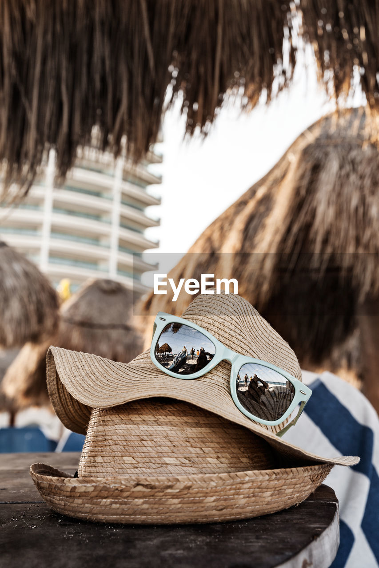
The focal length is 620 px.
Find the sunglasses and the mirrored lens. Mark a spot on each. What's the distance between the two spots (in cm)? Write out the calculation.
Sunglasses: pixel (245, 371), depth ≈ 52.3 cm
Mirrored lens: pixel (183, 349), depth ≈ 52.9 cm
Gap in the image plane ≈ 5.6 cm
Depth gap = 52.9 − 52.3 = 0.6 cm
Straight-line distance = √(gap in the image plane² + depth gap²) = √(5.6² + 0.6²) = 5.6 cm
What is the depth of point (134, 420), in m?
0.489
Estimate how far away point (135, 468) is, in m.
0.470
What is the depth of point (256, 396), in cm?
52.2
